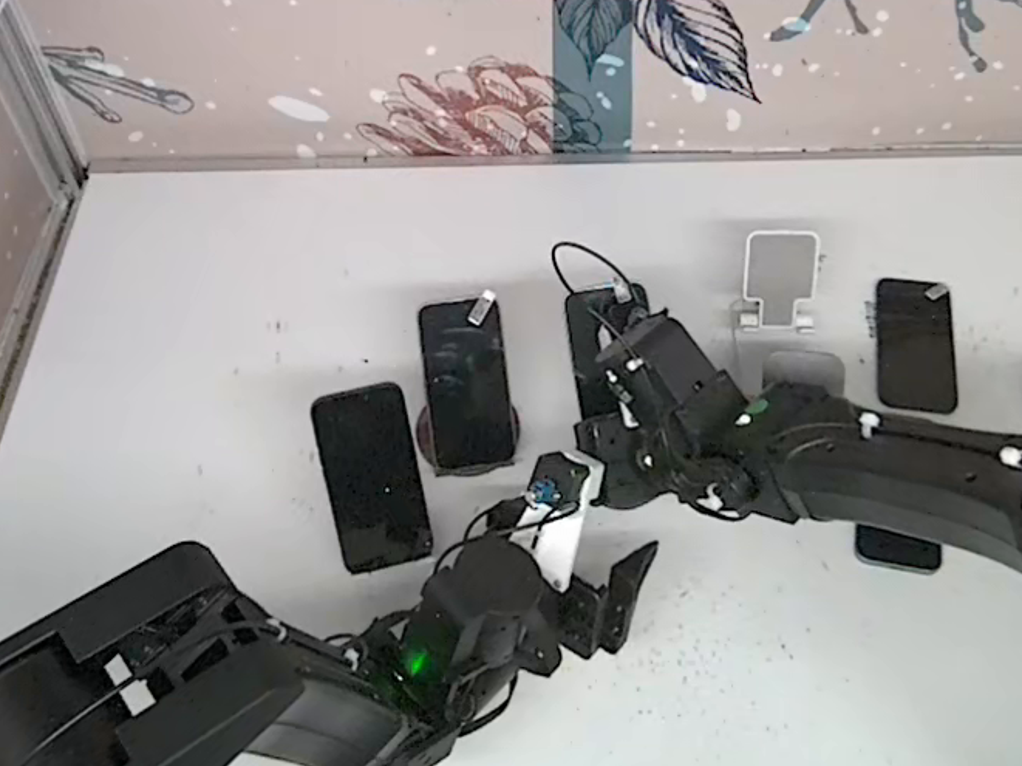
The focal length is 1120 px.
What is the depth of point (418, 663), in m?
0.703
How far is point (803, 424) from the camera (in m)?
0.674
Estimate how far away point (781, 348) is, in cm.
105.5
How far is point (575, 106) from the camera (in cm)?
123.4
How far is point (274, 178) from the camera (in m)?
1.249
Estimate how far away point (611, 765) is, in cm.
83.6
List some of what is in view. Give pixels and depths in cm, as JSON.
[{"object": "white right phone stand", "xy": [776, 280], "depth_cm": 102.1}]
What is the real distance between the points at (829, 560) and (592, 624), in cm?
25.7
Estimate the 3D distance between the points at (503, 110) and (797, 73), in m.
0.321
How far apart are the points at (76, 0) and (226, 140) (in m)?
0.212
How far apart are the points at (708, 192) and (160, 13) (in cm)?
59.9
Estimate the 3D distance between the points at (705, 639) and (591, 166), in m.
0.561
